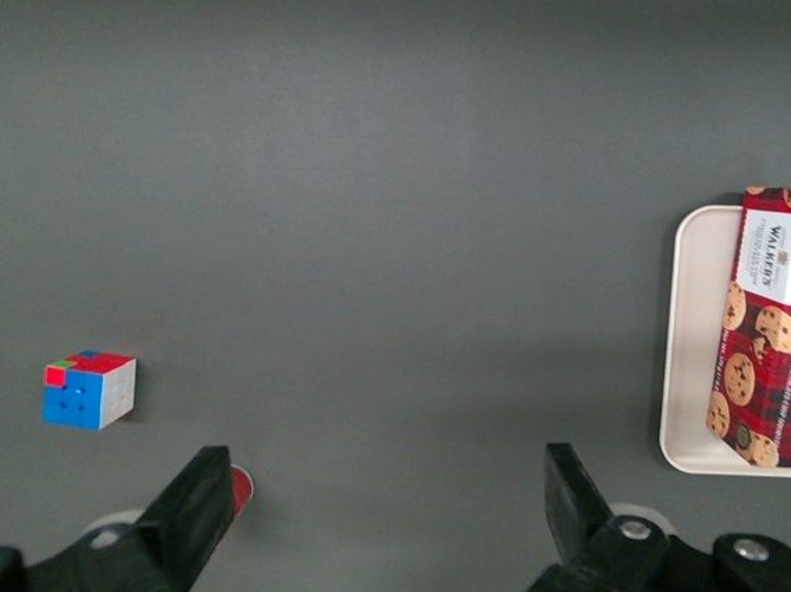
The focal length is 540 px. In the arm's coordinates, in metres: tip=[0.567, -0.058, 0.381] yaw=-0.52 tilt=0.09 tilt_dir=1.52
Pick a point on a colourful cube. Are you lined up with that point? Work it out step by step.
Colourful cube: at (89, 393)
Going straight down, the gripper lands at: (425, 296)
Error right in the image ≈ -0.306 m
Error up in the image ≈ -0.082 m
Image right, in the arm's axes = (cos(yaw), sin(yaw)) = (cos(-0.52), sin(-0.52)) = (0.868, -0.497)
Image up, in the arm's axes = (-sin(yaw), cos(yaw)) = (0.497, 0.868)
Move = error right * image right + error up * image up = -0.306 * (0.868, -0.497) + (-0.082) * (0.497, 0.868) = (-0.306, 0.081) m
Goal = tip + move = (0.567, -0.058) + (-0.306, 0.081) = (0.261, 0.023) m
Length of the move = sqrt((-0.306)^2 + 0.081^2) = 0.317 m
Lined up (within 0.02 m)? 0.317 >= 0.02, so no
